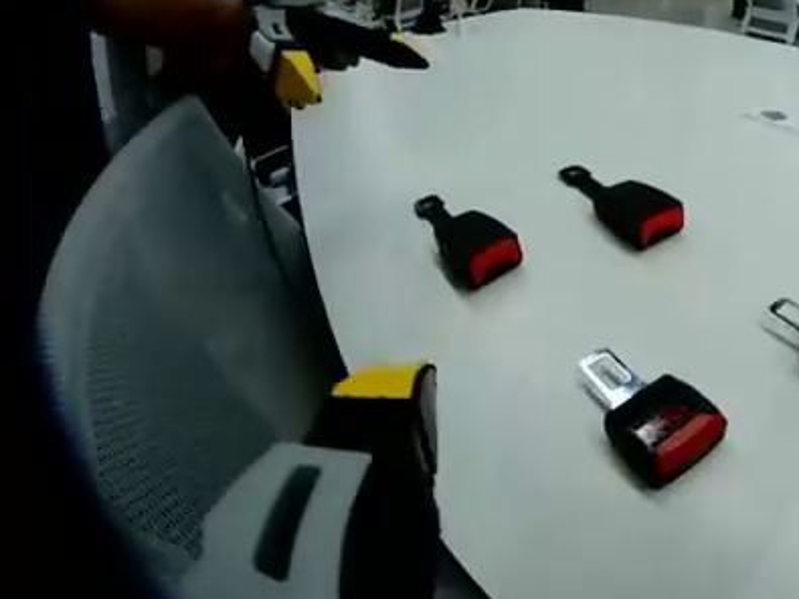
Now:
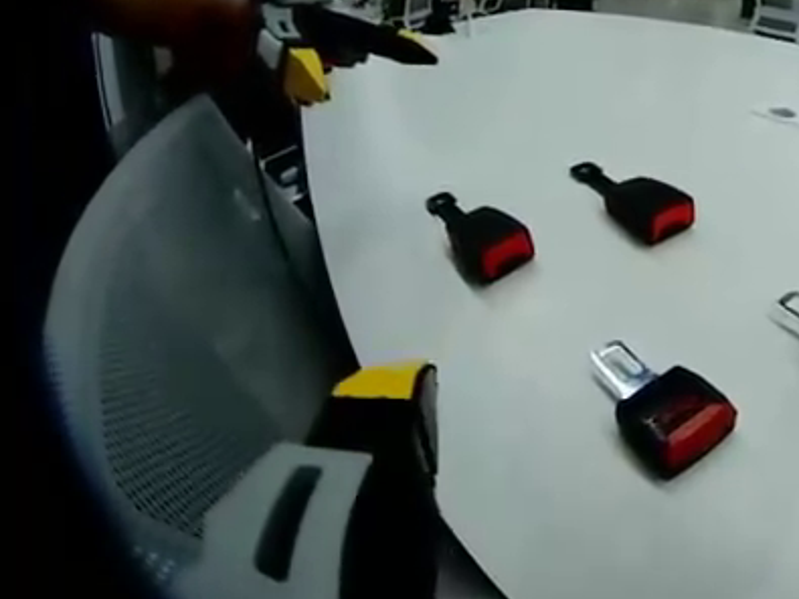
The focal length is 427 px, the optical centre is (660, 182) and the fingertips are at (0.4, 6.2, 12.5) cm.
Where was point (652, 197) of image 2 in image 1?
[641, 201]
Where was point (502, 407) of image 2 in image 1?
[491, 415]
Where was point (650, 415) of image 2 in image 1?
[639, 425]
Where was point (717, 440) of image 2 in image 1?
[706, 449]
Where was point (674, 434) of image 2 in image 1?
[663, 444]
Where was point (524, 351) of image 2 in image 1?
[513, 358]
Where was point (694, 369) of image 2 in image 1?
[683, 378]
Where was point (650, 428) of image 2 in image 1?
[639, 439]
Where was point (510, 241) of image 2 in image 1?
[498, 246]
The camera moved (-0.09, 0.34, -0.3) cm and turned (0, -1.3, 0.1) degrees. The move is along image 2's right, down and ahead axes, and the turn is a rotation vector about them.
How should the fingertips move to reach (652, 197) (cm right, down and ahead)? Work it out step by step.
Match in image 1: (641, 201)
Lens distortion: small
With the camera's turn undone = (641, 201) rotated by (0, 1.3, -0.1) degrees = (651, 201)
Shift in y = 201 - 197 = 4 px, too small to triangulate
Estimated depth ≈ 35.0 cm
Right of the camera = (x - centre x) × depth / focal length = (652 - 660) × 35.0 / 427 = -0.7 cm
Down from the camera = (y - centre y) × depth / focal length = (197 - 182) × 35.0 / 427 = 1.2 cm
From the fingertips = (right, down, depth) - fingertips = (-0.7, 1.2, 35.0) - (0.4, 6.2, 12.5) = (-1.1, -5.0, 22.5) cm
Between the fingers? no
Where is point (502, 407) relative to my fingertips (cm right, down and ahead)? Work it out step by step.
Match in image 1: (491, 415)
Lens distortion: too large to triangulate
Estimated depth ≈ 20.4 cm
Right of the camera ≈ -8.9 cm
Down from the camera ≈ 12.7 cm
From the fingertips = (right, down, depth) - fingertips = (-8.9, 12.7, 20.4) - (0.4, 6.2, 12.5) = (-9.3, 6.5, 7.9) cm
Between the fingers? no
